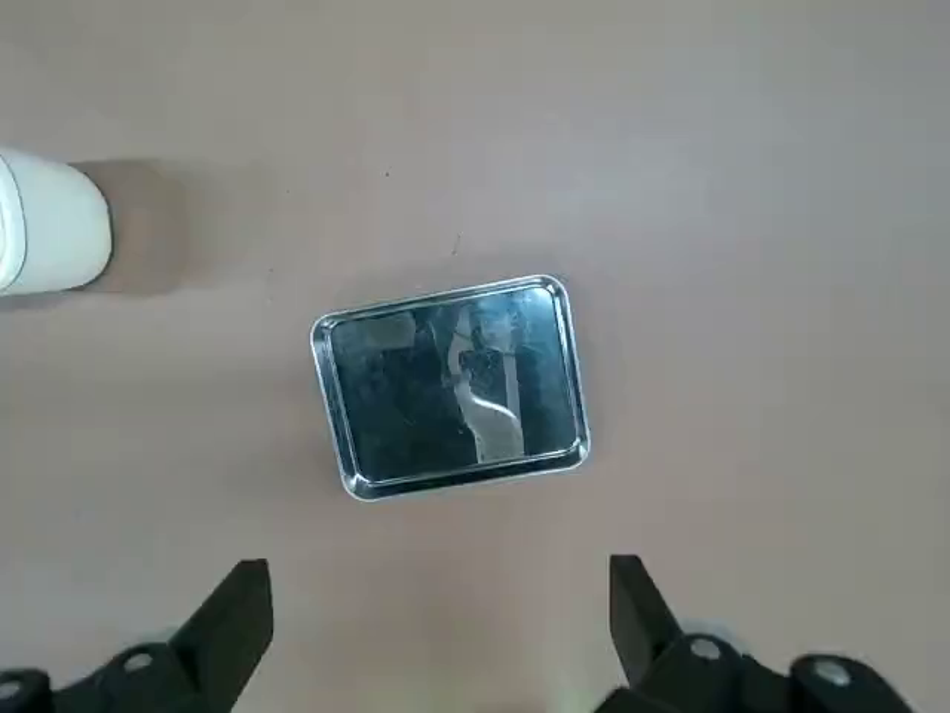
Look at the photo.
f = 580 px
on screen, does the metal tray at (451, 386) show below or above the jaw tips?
above
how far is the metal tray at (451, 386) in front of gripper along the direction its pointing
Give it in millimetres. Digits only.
446
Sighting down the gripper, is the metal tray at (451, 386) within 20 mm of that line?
no
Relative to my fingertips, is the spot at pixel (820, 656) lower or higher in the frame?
lower
